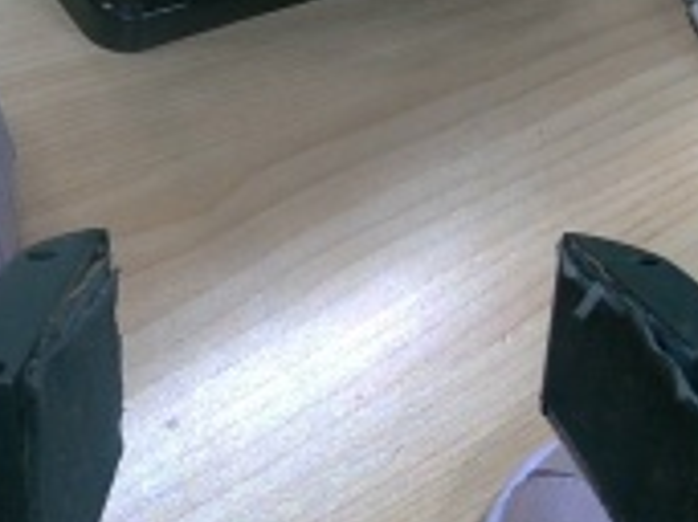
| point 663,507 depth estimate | 3.4 inches. |
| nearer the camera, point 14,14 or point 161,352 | Point 161,352. |
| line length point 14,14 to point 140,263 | 3.5 inches. |
